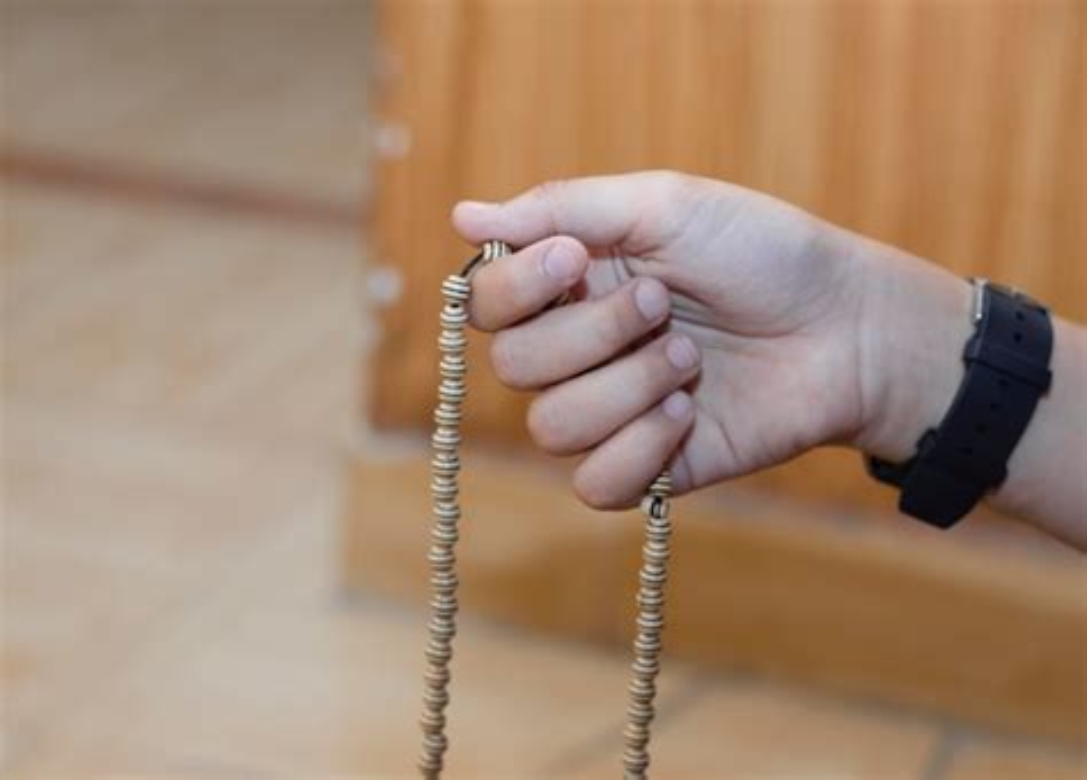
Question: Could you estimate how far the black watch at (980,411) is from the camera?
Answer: Approximately 75.6 cm.

